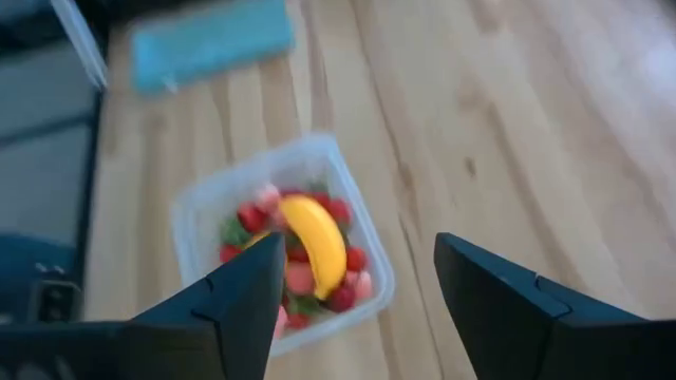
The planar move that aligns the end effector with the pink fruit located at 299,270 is two inches to the left and five inches down.
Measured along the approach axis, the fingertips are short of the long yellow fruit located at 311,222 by seven inches.
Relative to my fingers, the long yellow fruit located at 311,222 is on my left.
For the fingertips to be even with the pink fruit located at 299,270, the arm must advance seven inches.
